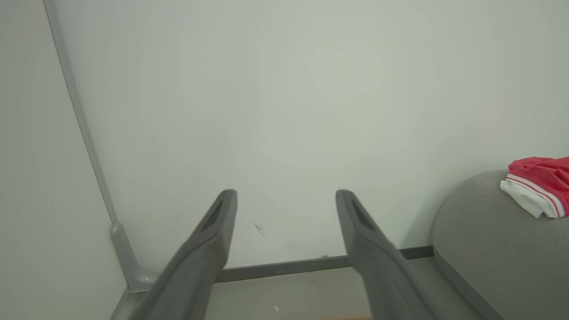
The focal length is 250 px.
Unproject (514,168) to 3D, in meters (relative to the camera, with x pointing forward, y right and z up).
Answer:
(0.525, 0.506, -0.019)

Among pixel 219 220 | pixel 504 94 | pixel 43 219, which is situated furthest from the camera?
pixel 504 94

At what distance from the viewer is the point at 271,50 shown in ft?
1.71

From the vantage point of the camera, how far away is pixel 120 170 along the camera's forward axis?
0.57 metres

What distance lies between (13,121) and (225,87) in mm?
337

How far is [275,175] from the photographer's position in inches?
24.69

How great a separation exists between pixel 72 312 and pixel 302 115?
58.3cm

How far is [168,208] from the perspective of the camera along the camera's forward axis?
62.2 cm

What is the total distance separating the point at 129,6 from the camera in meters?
0.46

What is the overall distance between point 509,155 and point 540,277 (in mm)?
390

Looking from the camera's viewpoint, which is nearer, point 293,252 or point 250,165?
point 250,165

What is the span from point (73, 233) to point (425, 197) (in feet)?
2.74

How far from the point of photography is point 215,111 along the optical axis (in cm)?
55.2

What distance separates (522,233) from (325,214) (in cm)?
41.9

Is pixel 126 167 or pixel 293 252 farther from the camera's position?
pixel 293 252

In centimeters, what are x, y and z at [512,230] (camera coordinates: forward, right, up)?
(48.0, 46.1, -14.2)

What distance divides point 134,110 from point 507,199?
2.646ft

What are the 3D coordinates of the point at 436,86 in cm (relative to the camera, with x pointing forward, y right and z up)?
(58.5, 36.1, 17.4)

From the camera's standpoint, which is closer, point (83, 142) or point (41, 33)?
point (41, 33)

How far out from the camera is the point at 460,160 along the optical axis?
0.67 metres

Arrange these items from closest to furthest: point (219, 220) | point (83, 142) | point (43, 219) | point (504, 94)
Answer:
1. point (219, 220)
2. point (43, 219)
3. point (83, 142)
4. point (504, 94)

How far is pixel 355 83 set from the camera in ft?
1.85

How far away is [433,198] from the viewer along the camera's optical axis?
2.344 feet
